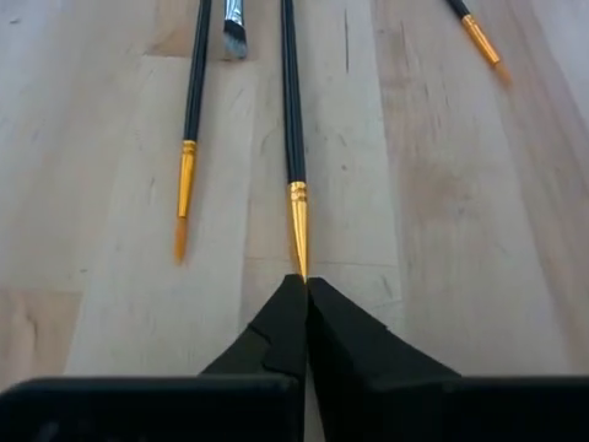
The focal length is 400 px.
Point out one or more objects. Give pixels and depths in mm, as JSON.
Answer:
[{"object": "brush", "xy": [290, 111], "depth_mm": 138}]

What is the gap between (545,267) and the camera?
0.410ft

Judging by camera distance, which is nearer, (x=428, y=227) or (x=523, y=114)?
(x=428, y=227)

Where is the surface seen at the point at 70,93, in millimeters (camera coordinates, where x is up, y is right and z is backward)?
(45, -79, -135)

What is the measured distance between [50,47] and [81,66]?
0.016 m

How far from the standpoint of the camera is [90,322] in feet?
0.338

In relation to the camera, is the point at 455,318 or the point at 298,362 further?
the point at 455,318

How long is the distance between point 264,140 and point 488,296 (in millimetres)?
84

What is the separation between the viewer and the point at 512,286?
0.397ft

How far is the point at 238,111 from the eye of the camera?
13.8cm

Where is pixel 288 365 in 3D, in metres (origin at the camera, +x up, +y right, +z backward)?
(-0.022, -0.001, -0.061)

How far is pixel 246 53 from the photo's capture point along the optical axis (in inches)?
5.93

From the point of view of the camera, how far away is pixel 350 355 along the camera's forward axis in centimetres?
6.6

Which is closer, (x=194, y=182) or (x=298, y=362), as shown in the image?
(x=298, y=362)

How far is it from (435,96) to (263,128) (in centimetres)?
6.6

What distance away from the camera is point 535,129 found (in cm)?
14.8

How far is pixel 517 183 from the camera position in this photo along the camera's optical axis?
13.7 cm

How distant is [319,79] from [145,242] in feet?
0.283
